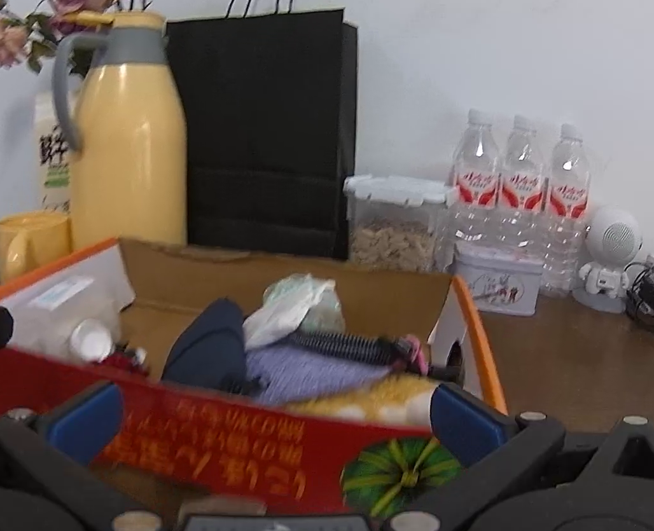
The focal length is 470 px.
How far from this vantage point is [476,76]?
582 mm

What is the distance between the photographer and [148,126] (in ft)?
1.509

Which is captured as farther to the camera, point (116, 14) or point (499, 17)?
point (499, 17)

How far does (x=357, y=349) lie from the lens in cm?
26.3

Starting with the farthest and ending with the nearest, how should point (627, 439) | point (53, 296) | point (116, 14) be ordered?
point (116, 14)
point (53, 296)
point (627, 439)

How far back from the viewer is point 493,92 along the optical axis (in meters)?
0.583

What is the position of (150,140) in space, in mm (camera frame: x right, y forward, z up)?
(-184, 464, 134)

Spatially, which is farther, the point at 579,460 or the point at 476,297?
the point at 476,297

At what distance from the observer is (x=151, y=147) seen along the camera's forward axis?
46.7cm

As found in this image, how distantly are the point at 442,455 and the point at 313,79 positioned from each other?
0.449 m

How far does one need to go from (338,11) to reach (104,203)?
1.106 ft

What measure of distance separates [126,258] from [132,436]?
10.44 inches

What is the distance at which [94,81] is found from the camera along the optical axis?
1.441 feet

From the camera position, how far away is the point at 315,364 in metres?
0.253

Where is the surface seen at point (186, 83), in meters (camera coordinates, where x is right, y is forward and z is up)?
(-0.180, 0.570, 0.241)

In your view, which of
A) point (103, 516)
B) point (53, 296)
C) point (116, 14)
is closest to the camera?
point (103, 516)

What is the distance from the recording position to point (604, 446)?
0.240ft

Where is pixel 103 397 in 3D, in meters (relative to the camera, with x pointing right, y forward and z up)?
(-0.057, 0.109, -0.034)

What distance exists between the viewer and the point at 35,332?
0.276m

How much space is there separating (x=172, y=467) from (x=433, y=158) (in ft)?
1.736

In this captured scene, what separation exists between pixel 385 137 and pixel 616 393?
1.440ft

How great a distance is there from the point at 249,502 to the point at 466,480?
0.180 meters

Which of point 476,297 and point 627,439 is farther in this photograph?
point 476,297
